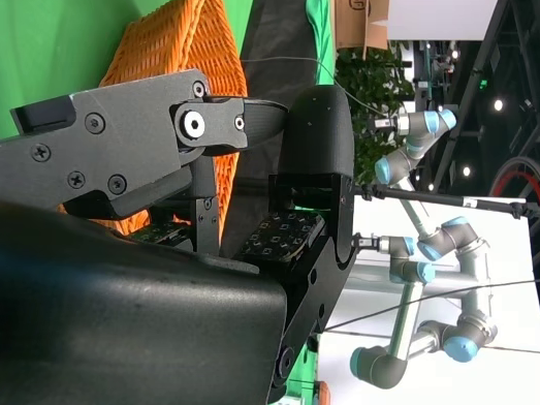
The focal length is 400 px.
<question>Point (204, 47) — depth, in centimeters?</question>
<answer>around 43 centimeters</answer>
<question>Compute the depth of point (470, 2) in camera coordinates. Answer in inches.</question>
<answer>around 99 inches</answer>
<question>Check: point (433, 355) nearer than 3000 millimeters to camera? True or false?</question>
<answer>true</answer>
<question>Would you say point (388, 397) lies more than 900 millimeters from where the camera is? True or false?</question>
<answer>true</answer>
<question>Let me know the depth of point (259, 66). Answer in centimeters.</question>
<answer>around 120 centimeters</answer>
